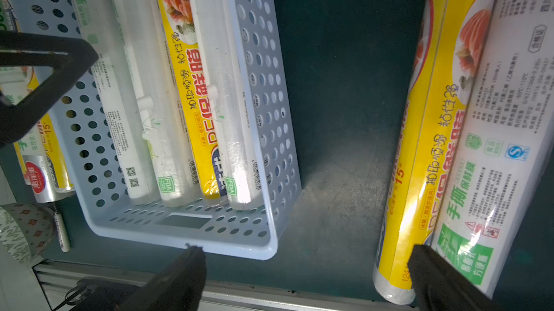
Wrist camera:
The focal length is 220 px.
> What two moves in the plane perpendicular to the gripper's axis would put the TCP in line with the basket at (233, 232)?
Left 0.066m, down 0.071m
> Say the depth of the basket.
0.197m
